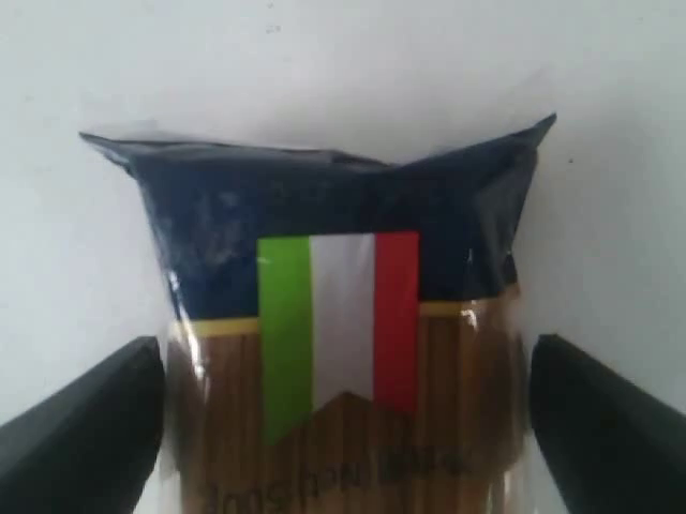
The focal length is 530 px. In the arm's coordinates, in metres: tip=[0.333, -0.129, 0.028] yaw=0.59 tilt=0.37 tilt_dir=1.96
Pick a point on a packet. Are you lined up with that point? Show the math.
Packet: pixel (343, 322)
Where the gripper would land: (350, 372)
Gap right in the picture ≈ -0.004 m
Gap up in the picture ≈ 0.015 m
Picture right, in the arm's axes = (cos(yaw), sin(yaw)) = (cos(0.59), sin(0.59)) = (0.831, 0.556)
Picture up, in the arm's axes = (-sin(yaw), cos(yaw)) = (-0.556, 0.831)
Move = gap right · picture right + gap up · picture up = -0.004 · (0.831, 0.556) + 0.015 · (-0.556, 0.831) = (-0.012, 0.010) m
Target = tip + move = (0.333, -0.129) + (-0.012, 0.010) = (0.321, -0.119) m
Length of the move = √((-0.012)² + 0.010²) = 0.016 m
Lined up (within 0.02 m)? 0.016 < 0.02, so yes
